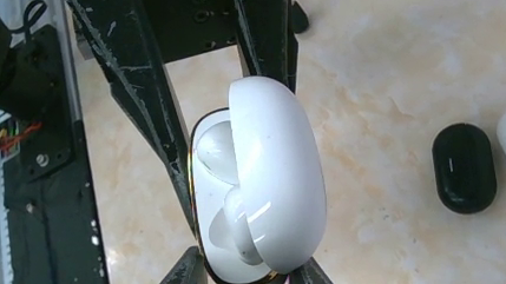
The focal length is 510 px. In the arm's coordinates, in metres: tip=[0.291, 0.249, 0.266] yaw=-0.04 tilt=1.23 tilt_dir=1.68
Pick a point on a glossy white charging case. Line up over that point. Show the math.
Glossy white charging case: pixel (276, 154)
Spot straight below the gripper: (251, 258)
Error right in the picture ≈ 0.022 m
Error up in the picture ≈ 0.015 m
Picture right, in the arm's axes = (cos(yaw), sin(yaw)) = (cos(-0.04), sin(-0.04)) = (0.999, -0.040)
Picture up, in the arm's axes = (-sin(yaw), cos(yaw)) = (0.040, 0.999)
Move = error right * picture right + error up * picture up = 0.022 * (0.999, -0.040) + 0.015 * (0.040, 0.999) = (0.023, 0.014) m
Goal = tip + move = (0.291, 0.249) + (0.023, 0.014) = (0.314, 0.263) m
Length of the move = sqrt(0.023^2 + 0.014^2) = 0.027 m
Already lined up (within 0.02 m)? 0.027 >= 0.02, so no
